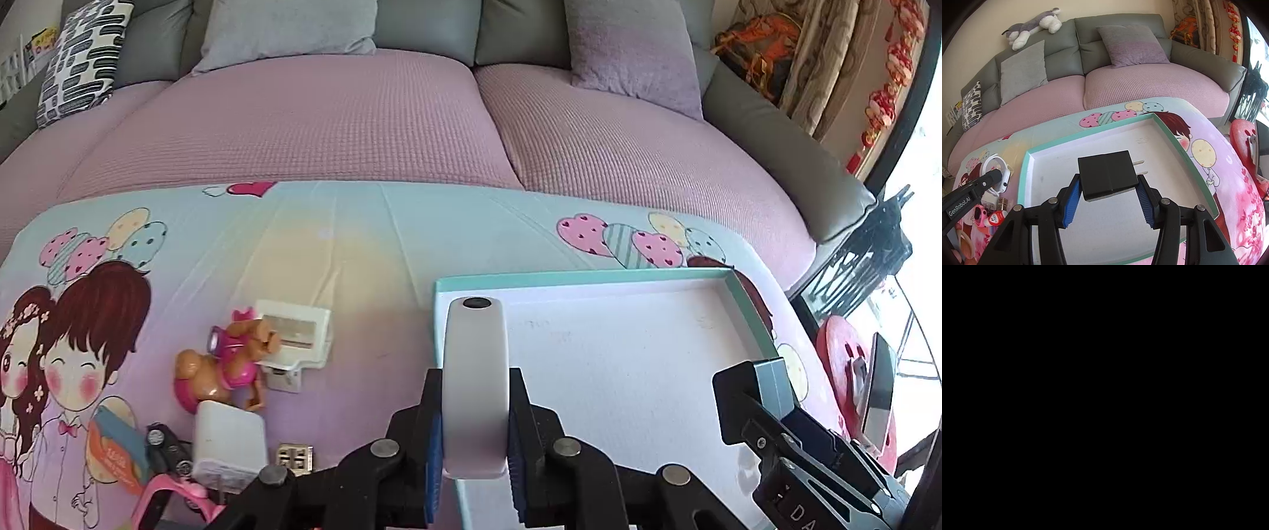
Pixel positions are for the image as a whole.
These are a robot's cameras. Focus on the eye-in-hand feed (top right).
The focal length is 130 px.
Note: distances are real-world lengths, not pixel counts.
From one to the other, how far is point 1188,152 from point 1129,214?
153mm

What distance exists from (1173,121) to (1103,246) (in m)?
0.282

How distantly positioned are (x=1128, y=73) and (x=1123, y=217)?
0.588 meters

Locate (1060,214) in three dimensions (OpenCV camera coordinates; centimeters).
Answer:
(-3.0, 4.5, 6.8)

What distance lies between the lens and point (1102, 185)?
0.103 metres

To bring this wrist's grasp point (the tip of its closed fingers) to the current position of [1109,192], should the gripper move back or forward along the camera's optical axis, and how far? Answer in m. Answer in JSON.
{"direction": "back", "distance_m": 0.028}

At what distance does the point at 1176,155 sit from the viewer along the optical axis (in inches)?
7.97

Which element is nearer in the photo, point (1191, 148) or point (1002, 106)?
point (1191, 148)

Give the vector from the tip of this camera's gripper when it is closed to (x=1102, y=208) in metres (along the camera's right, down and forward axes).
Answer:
(-0.009, 0.060, 0.040)

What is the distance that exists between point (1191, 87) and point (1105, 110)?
409mm

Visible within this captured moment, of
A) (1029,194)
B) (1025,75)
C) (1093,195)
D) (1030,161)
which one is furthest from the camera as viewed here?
(1025,75)

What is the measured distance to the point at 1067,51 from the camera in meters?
0.698

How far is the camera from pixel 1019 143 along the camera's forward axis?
0.307 metres

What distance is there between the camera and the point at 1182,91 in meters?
0.414

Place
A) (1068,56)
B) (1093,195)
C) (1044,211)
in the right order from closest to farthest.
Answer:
(1044,211) < (1093,195) < (1068,56)

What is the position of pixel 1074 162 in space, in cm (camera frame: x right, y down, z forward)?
(-6.3, 3.6, 23.2)

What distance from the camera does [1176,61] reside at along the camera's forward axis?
2.315 ft

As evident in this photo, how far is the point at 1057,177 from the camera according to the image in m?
0.217

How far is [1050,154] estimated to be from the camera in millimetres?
255

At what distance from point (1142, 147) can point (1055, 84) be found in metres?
0.652

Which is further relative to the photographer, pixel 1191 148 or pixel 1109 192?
pixel 1191 148

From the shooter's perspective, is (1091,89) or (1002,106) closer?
(1091,89)

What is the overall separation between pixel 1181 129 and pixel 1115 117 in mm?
160

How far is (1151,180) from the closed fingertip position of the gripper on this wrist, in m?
0.092

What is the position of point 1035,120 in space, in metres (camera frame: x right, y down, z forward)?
(-0.266, -0.087, 0.402)

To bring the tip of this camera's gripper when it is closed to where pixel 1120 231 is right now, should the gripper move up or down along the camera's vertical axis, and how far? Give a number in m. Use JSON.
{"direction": "down", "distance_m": 0.085}

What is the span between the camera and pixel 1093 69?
770 millimetres
